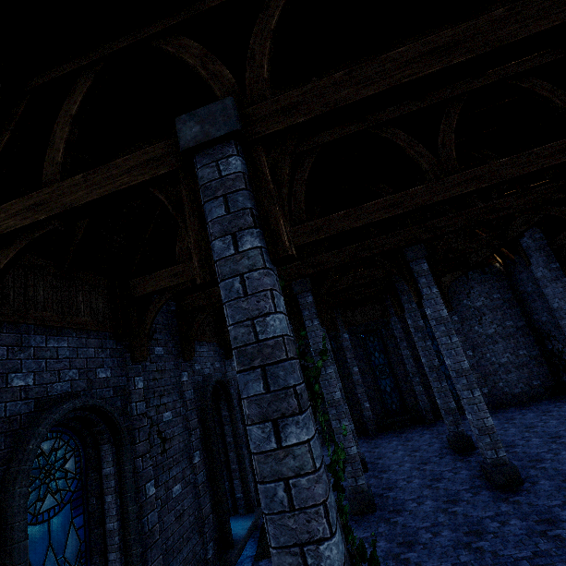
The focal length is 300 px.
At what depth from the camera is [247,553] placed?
7993mm

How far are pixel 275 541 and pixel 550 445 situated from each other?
1236cm

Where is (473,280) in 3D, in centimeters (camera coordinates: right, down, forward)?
(1072, -16, 1675)

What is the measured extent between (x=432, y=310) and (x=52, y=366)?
974cm

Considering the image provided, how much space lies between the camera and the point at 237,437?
31.0 ft

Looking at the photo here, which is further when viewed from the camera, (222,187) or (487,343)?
(487,343)

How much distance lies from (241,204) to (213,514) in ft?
26.5

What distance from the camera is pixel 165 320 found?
7773mm

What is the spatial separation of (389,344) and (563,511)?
34.6ft

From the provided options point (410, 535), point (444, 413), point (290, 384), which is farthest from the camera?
point (444, 413)

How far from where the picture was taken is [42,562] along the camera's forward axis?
12.8 feet

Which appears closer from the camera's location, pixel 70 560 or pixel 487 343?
pixel 70 560

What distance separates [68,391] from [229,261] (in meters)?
3.94

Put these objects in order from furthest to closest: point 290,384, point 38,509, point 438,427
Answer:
1. point 438,427
2. point 38,509
3. point 290,384

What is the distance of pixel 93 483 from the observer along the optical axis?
4.83m

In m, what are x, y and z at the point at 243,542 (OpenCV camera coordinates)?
(-1.02, 6.68, 7.55)

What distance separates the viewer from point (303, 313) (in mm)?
10280

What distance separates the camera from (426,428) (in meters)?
14.8

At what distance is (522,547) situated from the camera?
5.88 m

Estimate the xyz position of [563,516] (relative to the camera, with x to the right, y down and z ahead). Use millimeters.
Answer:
(6099, 5075, 6434)

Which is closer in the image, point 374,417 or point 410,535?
point 410,535

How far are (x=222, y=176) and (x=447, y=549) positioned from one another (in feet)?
28.2

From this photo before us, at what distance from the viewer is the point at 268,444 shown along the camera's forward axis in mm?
2176
